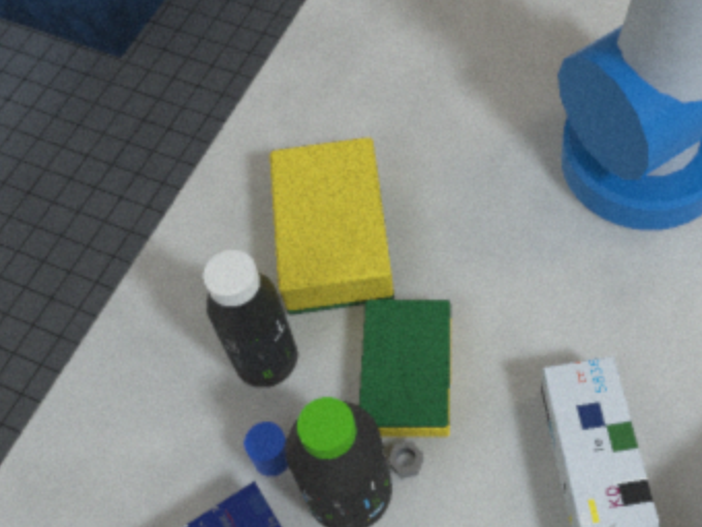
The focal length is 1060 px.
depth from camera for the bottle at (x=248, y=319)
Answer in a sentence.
The depth at the bottle at (x=248, y=319) is 0.632 metres.
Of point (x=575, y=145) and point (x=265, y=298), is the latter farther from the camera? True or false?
false
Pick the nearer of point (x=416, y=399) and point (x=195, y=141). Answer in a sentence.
Between point (x=416, y=399) and point (x=195, y=141), the one more in the foreground is point (x=416, y=399).
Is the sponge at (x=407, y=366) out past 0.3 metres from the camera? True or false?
true
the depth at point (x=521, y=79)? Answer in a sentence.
Looking through the camera, point (x=521, y=79) is about 0.812 metres away.
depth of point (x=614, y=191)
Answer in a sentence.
From where the picture was taken, point (x=614, y=191) is about 0.712 metres away.
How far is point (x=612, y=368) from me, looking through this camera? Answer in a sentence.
The depth of point (x=612, y=368) is 0.644 metres.
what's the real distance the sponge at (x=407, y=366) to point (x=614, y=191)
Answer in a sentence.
The 3D distance between the sponge at (x=407, y=366) and point (x=614, y=191) comes to 0.187 metres.
